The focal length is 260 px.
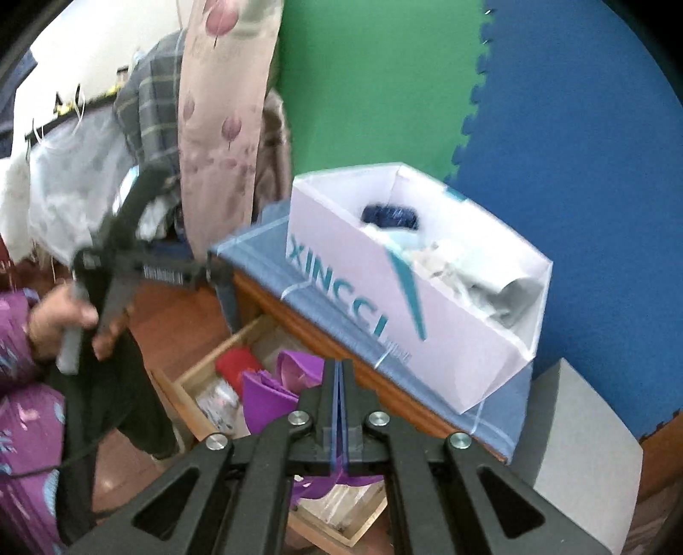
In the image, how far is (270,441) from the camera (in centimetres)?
6.5

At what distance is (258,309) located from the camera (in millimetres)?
453

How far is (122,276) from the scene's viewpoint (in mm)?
157

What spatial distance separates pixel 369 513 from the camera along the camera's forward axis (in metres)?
0.274

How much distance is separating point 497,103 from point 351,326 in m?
0.489

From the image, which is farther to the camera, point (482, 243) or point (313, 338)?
point (482, 243)

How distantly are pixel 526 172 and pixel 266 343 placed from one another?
24.20 inches

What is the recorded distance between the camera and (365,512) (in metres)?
0.291

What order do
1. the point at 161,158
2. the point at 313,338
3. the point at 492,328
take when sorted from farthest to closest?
the point at 161,158, the point at 313,338, the point at 492,328

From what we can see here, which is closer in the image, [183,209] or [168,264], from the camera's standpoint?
[168,264]

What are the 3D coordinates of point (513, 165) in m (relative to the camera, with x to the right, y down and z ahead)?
(0.343, -0.251, 0.376)

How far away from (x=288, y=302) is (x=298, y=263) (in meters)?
0.064

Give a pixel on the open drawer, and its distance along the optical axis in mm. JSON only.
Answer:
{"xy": [201, 376], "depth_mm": 380}

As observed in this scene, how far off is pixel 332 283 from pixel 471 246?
0.766ft

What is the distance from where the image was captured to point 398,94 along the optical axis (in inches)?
17.95

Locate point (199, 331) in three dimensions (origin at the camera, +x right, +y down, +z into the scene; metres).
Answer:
(-0.449, 0.118, 0.770)

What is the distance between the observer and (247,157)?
0.638 metres

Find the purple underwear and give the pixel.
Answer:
[273,384]

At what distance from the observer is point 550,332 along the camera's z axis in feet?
1.497
